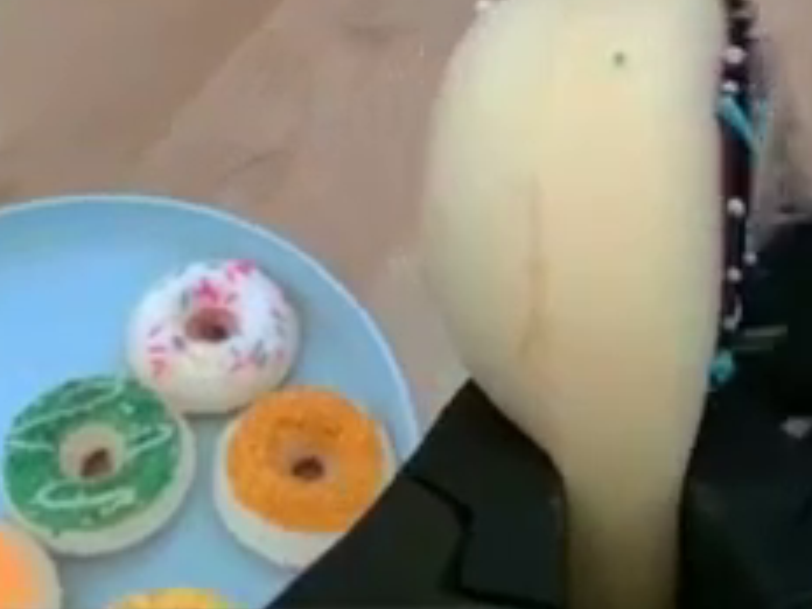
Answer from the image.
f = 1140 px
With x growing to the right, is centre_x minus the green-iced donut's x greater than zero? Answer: yes
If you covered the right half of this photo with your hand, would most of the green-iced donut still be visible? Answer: yes
